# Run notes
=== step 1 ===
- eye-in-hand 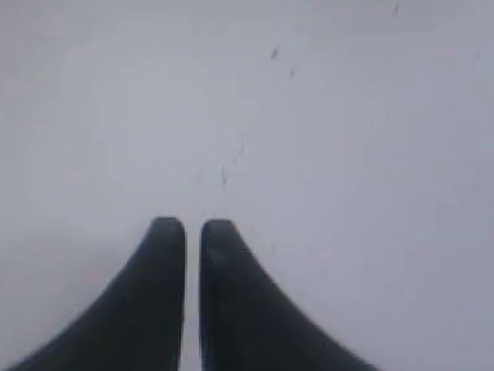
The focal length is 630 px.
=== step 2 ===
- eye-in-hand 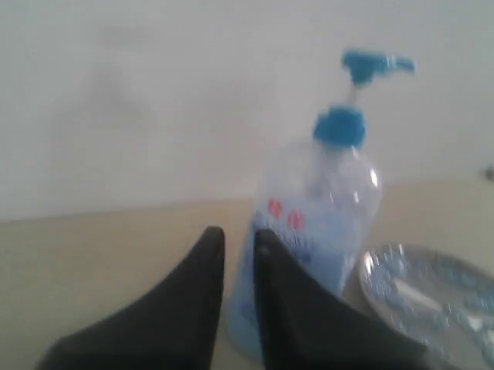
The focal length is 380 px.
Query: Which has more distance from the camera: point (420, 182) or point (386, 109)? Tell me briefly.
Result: Of the pair point (386, 109) and point (420, 182), the one farther out is point (420, 182).
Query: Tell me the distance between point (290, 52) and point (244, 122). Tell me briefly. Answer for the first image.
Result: The vector from point (290, 52) to point (244, 122) has a length of 9.7 centimeters.
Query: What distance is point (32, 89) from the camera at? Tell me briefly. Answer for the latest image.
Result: From where the picture was taken, point (32, 89) is about 39.5 centimeters away.
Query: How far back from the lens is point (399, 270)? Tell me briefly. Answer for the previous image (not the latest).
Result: Point (399, 270) is at a depth of 79.4 centimeters.
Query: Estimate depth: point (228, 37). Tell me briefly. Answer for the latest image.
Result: Point (228, 37) lies at roughly 45.7 centimeters from the camera.
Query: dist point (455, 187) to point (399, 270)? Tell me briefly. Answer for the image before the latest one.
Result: The estimated distance from point (399, 270) to point (455, 187) is 12.1 centimeters.
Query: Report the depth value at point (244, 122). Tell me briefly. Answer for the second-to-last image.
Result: Point (244, 122) sits 72.4 centimeters from the camera.
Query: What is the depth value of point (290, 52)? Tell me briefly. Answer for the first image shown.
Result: Measured from the camera, point (290, 52) is 72.1 centimeters away.
